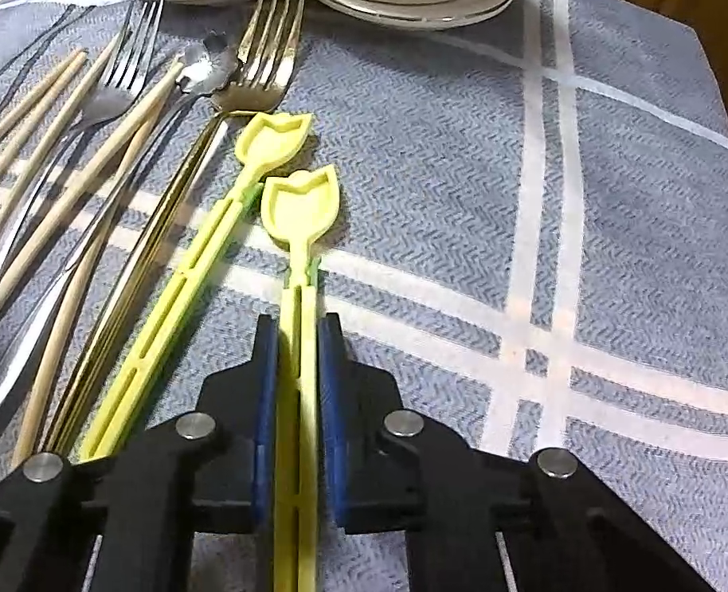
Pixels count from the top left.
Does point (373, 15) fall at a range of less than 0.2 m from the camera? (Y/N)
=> Y.
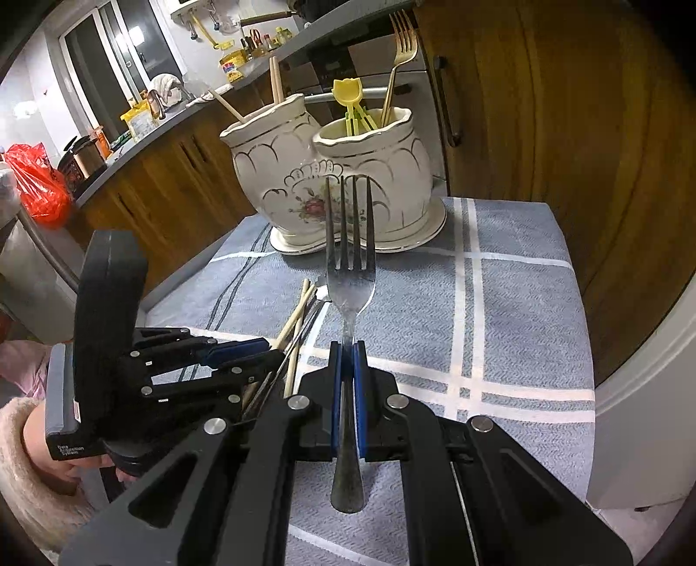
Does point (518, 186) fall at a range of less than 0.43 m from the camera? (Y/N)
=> Y.
